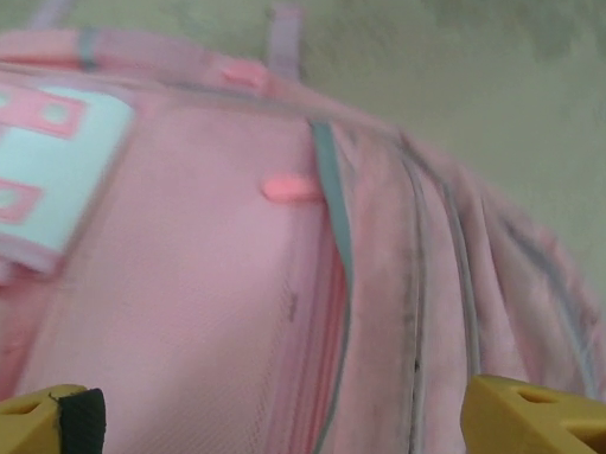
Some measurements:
The surface at (206, 409) is how far from the camera (metres)? Just the number.
=> 0.169
hey which is further back, the surface at (372, 270) or the surface at (4, 83)
=> surface at (4, 83)
Could you estimate how far the surface at (106, 82) is from the camera (metres)? Just the number.
=> 0.249
